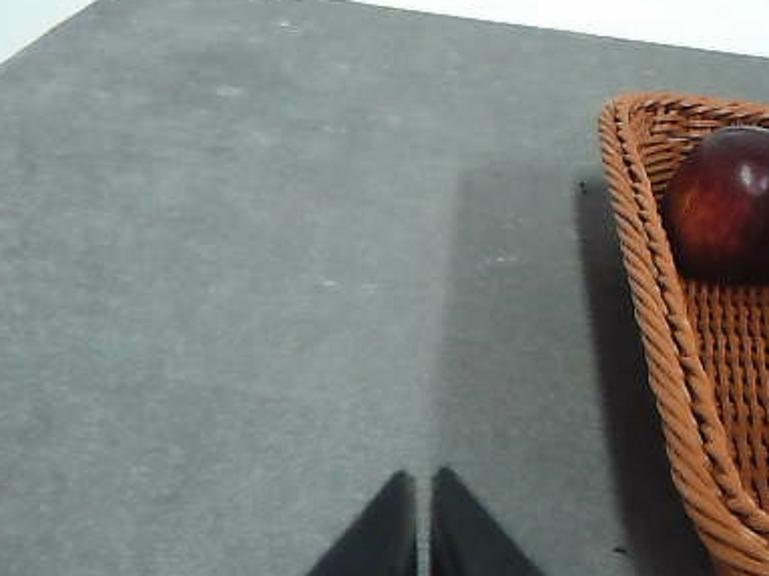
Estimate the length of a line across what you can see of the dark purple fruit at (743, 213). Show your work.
Physical span ≈ 6.3 cm
Opposite edges: (743, 127), (743, 281)
Span in the image = 281 − 127 = 154 px
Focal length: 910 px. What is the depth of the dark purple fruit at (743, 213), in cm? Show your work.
Distance from the camera = focal length × physical span ÷ span in the image = 910 × 6.3 ÷ 154 = 37.2 cm
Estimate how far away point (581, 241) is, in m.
0.426
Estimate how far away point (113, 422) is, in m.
0.292
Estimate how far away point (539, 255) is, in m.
0.411
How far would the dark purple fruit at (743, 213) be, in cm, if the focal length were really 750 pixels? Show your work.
Distance from the camera = focal length × physical span ÷ span in the image = 750 × 6.3 ÷ 154 = 30.7 cm
